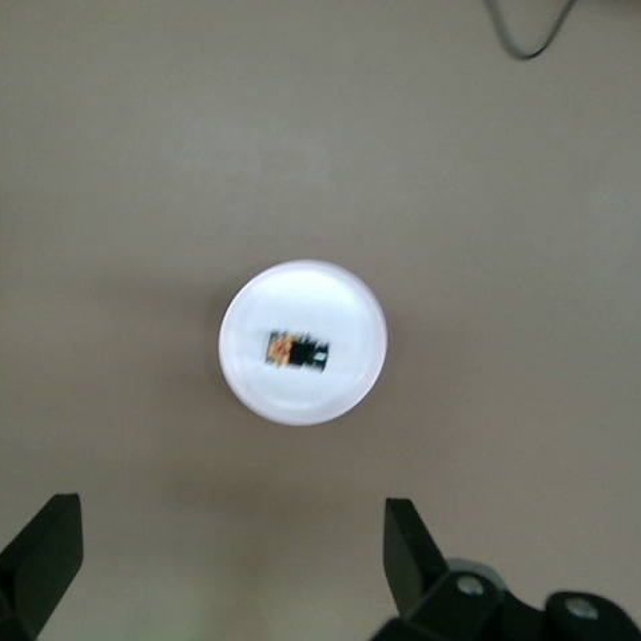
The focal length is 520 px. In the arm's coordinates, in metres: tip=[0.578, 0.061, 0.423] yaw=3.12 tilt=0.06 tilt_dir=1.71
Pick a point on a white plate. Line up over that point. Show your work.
White plate: at (314, 301)
Going straight down, the gripper lands at: (255, 312)
Error right in the image ≈ 0.066 m
Error up in the image ≈ 0.011 m
Image right, in the arm's axes = (cos(yaw), sin(yaw)) = (cos(3.12), sin(3.12)) = (-1.000, 0.022)
Image up, in the arm's axes = (-sin(yaw), cos(yaw)) = (-0.022, -1.000)
Move = error right × image right + error up × image up = 0.066 × (-1.000, 0.022) + 0.011 × (-0.022, -1.000) = (-0.066, -0.010) m
Goal = tip + move = (0.578, 0.061) + (-0.066, -0.010) = (0.512, 0.051) m
Length of the move = √((-0.066)² + (-0.010)²) = 0.067 m
Lined up before moving (within 0.02 m)? 0.067 ≥ 0.02, so no
